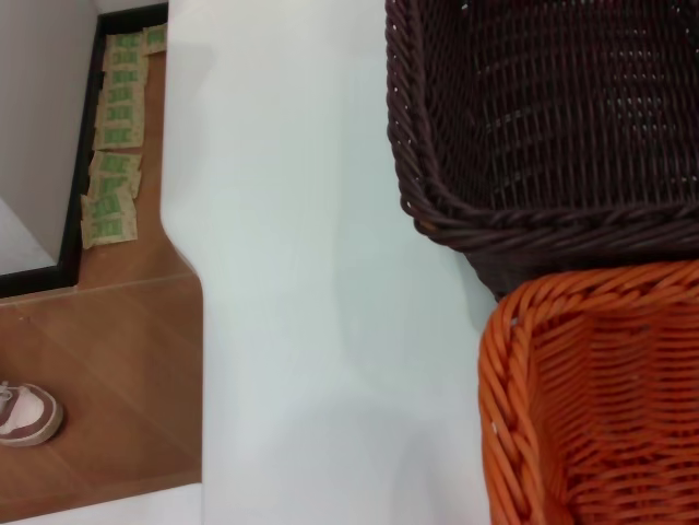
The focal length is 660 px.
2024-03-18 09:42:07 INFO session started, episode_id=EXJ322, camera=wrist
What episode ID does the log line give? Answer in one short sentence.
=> The episode ID is EXJ322.
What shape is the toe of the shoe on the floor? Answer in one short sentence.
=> The toe of the shoe is rounded.
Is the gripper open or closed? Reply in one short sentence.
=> No gripper is visible in the photo, so I can't tell.
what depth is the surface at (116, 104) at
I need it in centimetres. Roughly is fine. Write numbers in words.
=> One hundred fifty-nine centimetres.
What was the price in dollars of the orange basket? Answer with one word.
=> Unknown
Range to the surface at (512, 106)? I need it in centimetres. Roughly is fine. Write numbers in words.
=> Thirty-eight centimetres.
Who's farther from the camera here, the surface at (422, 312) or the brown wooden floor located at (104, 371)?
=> The brown wooden floor located at (104, 371).
